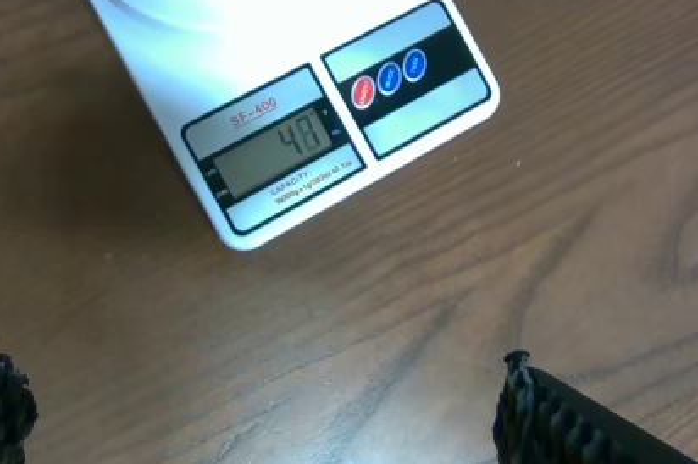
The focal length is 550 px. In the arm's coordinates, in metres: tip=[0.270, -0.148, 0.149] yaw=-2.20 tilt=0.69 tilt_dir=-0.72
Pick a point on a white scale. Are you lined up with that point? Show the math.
White scale: pixel (148, 41)
Going straight down, the gripper lands at: (240, 357)
Offset right in the picture ≈ -0.044 m
Offset up in the picture ≈ 0.137 m
Picture right, in the arm's axes = (cos(yaw), sin(yaw)) = (cos(-2.20), sin(-2.20)) = (-0.589, -0.808)
Picture up, in the arm's axes = (-sin(yaw), cos(yaw)) = (0.808, -0.589)
Move = offset right × picture right + offset up × picture up = -0.044 × (-0.589, -0.808) + 0.137 × (0.808, -0.589) = (0.137, -0.045) m
Target = tip + move = (0.270, -0.148) + (0.137, -0.045) = (0.407, -0.193) m
Length of the move = √(0.137² + (-0.045)²) = 0.144 m
Lined up (within 0.02 m)? 0.144 ≥ 0.02, so no
